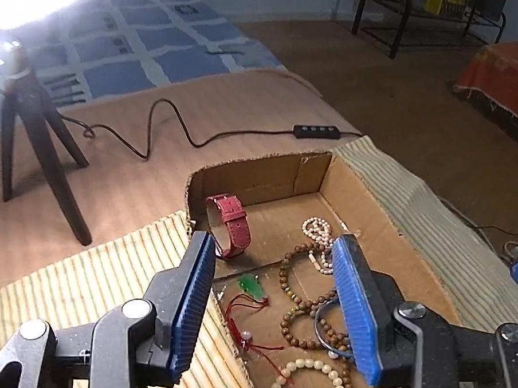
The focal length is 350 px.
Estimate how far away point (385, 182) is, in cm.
44.2
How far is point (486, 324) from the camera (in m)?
0.297
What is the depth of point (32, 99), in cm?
25.0
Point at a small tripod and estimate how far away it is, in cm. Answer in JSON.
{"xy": [27, 100], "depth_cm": 24.6}
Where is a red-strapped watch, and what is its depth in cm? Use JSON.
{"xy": [227, 221], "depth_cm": 28.4}
